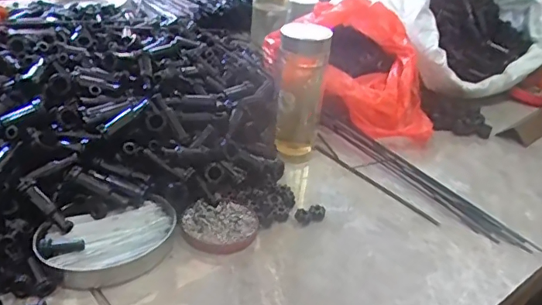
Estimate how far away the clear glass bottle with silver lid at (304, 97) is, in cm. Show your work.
Edge pixels: (307, 23), (292, 156)
Physical span ≈ 17.7 cm
Apparent span = √((307 − 292)² + (156 − 23)²) = 134 px
Focal length ≈ 510 px
Depth = focal length × physical span ÷ apparent span = 510 × 17.7 ÷ 134 = 67.4 cm
